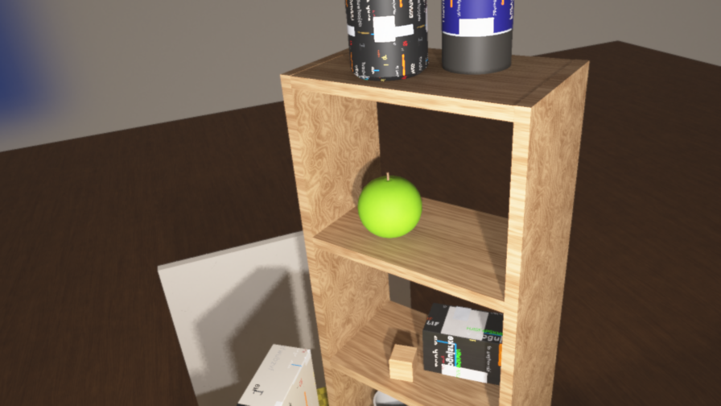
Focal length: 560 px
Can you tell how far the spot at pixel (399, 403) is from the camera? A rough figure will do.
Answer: 39 inches.
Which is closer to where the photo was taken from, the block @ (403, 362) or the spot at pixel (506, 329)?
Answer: The spot at pixel (506, 329).
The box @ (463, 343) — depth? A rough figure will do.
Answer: 30 inches.
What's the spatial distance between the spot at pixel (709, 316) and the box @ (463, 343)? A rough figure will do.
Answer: 79 inches.
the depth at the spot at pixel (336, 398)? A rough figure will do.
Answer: 36 inches.
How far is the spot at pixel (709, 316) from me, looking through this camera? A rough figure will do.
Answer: 91 inches.
